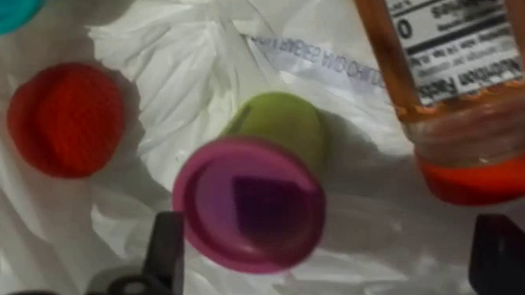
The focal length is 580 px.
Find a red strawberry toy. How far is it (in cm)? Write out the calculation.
Location: (68, 120)
Edges: (6, 120), (125, 120)
Size in the image = 125 − 6 = 119 px
Actual size ≈ 4.5 cm
Depth = focal length × actual size ÷ size in the image = 580 × 4.5 ÷ 119 = 21.9 cm
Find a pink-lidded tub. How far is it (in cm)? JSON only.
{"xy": [251, 204], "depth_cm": 17.8}
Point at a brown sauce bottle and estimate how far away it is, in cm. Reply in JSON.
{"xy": [445, 10], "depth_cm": 15.2}
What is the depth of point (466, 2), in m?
0.150
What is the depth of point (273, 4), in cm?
20.1
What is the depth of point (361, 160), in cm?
22.1
